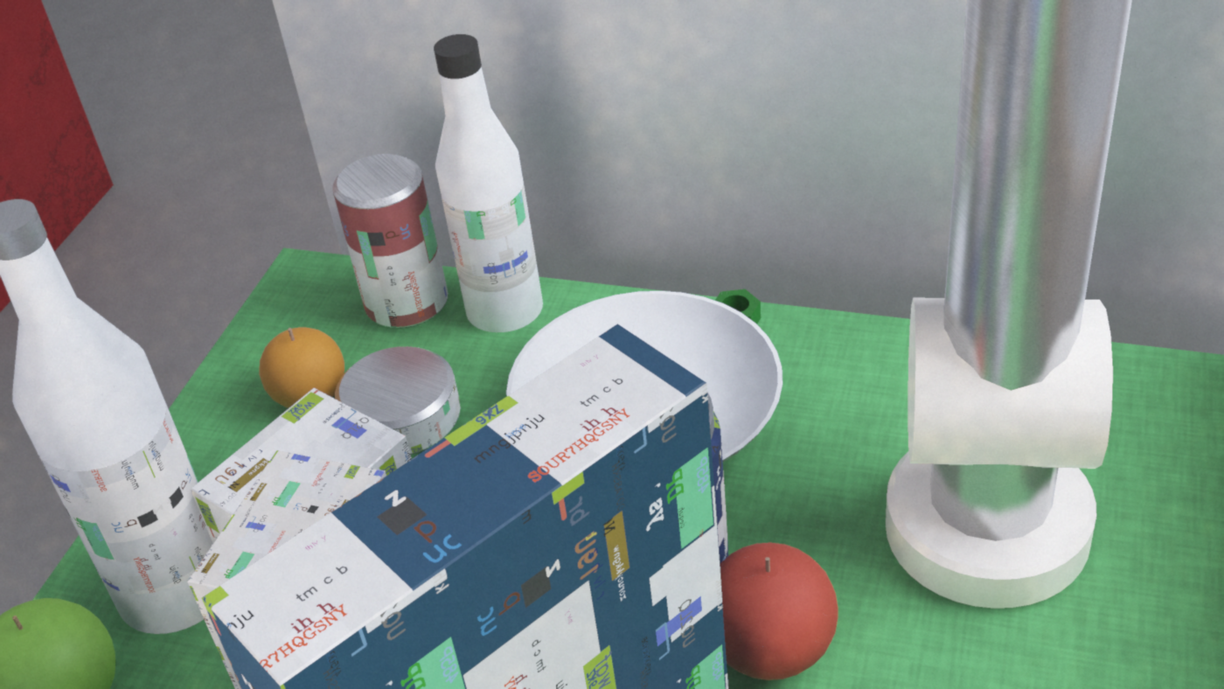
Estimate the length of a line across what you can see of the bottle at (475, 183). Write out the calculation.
Physical size ~ 5.8 cm
Edges: (441, 191), (521, 174)
Size in the image = sqrt((521 - 441)**2 + (191 - 174)**2) = 82 px
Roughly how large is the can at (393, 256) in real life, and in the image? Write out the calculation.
Physical size ~ 13.2 cm
Edges: (371, 156), (409, 326)
Size in the image = sqrt((409 - 371)**2 + (326 - 156)**2) = 174 px
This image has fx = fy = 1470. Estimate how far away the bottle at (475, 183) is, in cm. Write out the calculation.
Depth = focal length * physical size / size in the image = 1470 * 5.8 / 82 = 104.0 cm
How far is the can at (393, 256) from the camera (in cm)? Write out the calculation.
Depth = focal length * physical size / size in the image = 1470 * 13.2 / 174 = 111.5 cm
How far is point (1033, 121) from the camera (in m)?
0.68
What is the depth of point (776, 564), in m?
0.83
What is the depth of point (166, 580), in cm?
89.9
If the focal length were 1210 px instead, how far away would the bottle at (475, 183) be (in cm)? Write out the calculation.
Depth = focal length * physical size / size in the image = 1210 * 5.8 / 82 = 85.6 cm
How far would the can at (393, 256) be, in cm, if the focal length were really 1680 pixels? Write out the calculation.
Depth = focal length * physical size / size in the image = 1680 * 13.2 / 174 = 127.4 cm
